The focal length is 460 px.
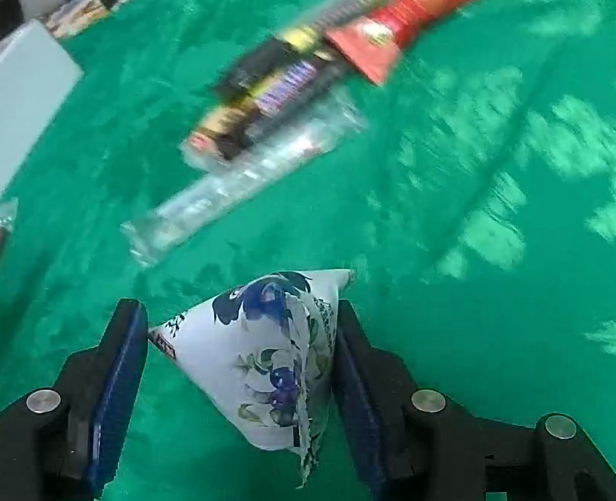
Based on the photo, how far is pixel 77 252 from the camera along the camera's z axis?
0.297 meters

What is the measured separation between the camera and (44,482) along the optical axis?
0.056m

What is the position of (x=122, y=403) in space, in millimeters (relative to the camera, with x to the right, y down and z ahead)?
(-36, 32, 85)

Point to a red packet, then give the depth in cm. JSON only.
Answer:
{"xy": [416, 7], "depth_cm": 26.5}

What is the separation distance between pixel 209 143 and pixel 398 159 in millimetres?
120

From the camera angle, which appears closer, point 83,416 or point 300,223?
point 83,416

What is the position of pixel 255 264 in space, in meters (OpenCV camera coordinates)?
(-0.027, 0.007, 0.236)

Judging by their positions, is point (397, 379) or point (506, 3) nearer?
point (397, 379)

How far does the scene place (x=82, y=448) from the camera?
0.066m

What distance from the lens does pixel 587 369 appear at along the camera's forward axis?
14.7 cm

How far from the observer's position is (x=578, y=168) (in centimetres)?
18.8

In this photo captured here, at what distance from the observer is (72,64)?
50.3 centimetres

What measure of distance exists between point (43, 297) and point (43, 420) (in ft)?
0.843

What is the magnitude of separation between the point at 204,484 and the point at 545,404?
0.457ft

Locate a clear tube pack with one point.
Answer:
(243, 176)

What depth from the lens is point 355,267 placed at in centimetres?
21.3

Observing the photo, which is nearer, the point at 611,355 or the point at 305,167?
the point at 611,355

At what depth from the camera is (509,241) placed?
0.614ft

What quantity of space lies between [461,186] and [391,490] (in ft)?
0.548
